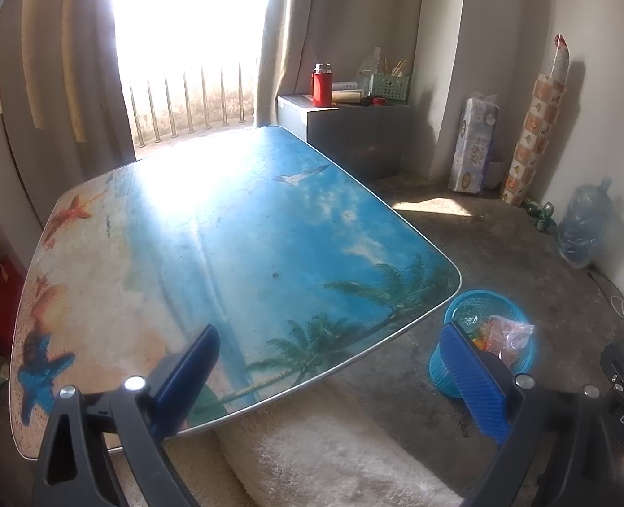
The distance of the white fluffy rug seen at [342, 472] from the point at [566, 215] is about 1546 millimetres.
The distance of the beach-print table seen at [239, 243] from the point at [514, 163] is about 1549 millimetres.
The distance of the point at [231, 294] from the point at [428, 337] is about 662 millimetres.
The distance of the point at [438, 443] from the point at [489, 154] is about 1340 millimetres.
From the viewpoint of this photo, the white fluffy rug seen at [342, 472] is 166 millimetres away.
